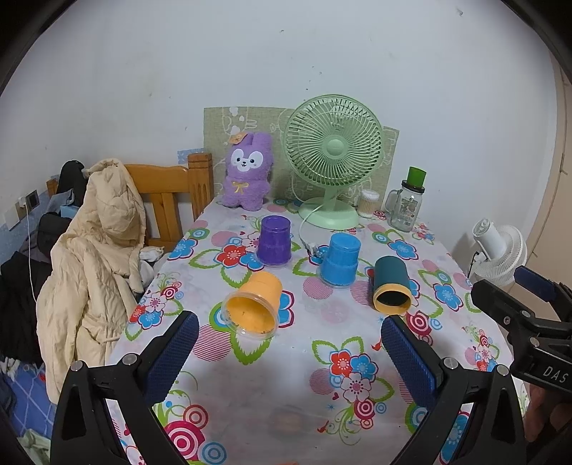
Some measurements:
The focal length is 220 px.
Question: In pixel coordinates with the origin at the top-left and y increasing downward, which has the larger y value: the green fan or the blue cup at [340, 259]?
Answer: the blue cup

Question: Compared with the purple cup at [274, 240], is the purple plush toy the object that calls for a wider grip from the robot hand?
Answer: yes

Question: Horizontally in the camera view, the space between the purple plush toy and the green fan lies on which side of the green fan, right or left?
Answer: left

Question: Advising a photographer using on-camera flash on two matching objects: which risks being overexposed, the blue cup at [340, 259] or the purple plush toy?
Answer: the blue cup

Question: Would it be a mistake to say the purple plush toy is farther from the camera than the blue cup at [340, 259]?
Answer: no

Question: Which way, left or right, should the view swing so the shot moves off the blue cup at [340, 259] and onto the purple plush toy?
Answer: left

